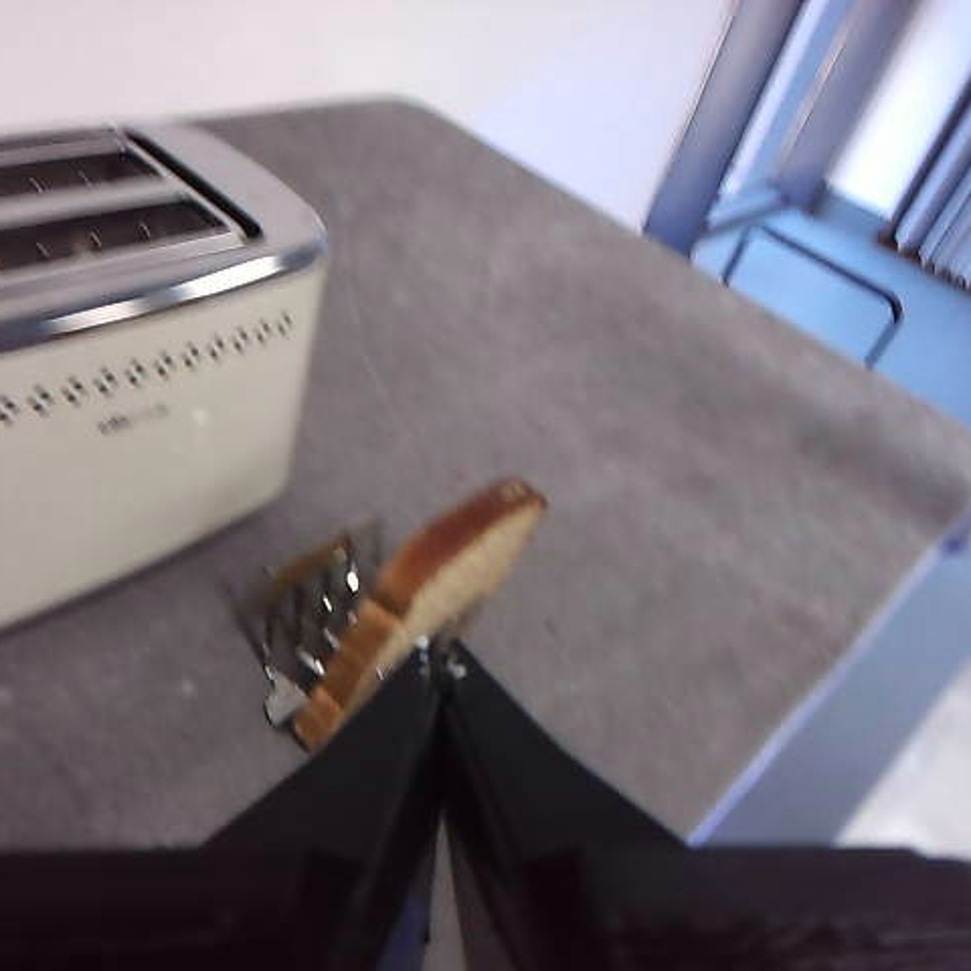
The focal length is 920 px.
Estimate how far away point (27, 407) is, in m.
0.348
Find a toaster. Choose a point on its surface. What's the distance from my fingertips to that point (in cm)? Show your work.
Where the fingertips would meet: at (439, 672), depth ≈ 13.3 cm
Toaster: at (49, 332), depth ≈ 33.6 cm
Ahead = object depth - fingertip depth = 33.6 - 13.3 = 20.3 cm
Right of the fingertips ≈ -14.2 cm
Down from the fingertips ≈ -8.3 cm
Straight-line distance = √(ahead² + right² + down²) = √(20.3² + (-14.2)² + (-8.3)²) = 26.1 cm
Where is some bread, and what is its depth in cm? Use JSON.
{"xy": [454, 565], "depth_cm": 35.9}
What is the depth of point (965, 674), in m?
0.582
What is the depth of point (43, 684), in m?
0.424
